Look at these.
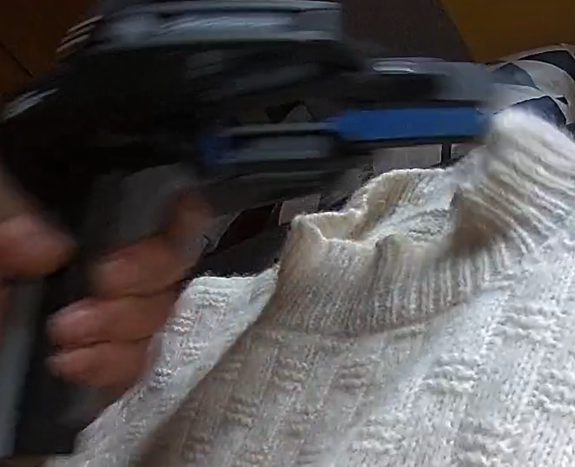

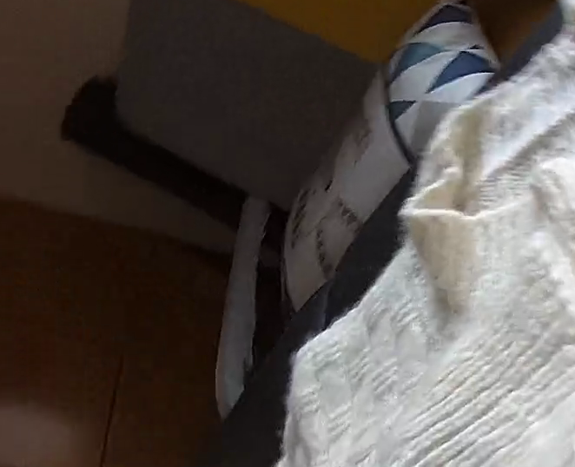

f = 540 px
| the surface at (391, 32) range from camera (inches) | 29.7 |
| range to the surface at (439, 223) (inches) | 7.7 |
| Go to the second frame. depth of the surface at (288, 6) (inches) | 30.2 |
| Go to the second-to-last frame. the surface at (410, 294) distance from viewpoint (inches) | 8.3 |
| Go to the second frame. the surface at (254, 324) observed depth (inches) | 33.8 |
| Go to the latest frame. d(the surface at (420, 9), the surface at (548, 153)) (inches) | 25.3 |
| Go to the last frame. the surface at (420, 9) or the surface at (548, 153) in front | surface at (548, 153) |
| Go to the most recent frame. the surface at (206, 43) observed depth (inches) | 33.5 |
